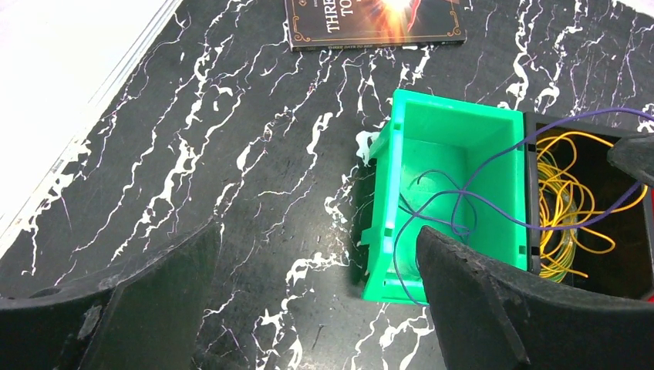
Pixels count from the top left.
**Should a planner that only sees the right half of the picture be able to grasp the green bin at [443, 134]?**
yes

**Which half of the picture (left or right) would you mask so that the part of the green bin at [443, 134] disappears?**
right

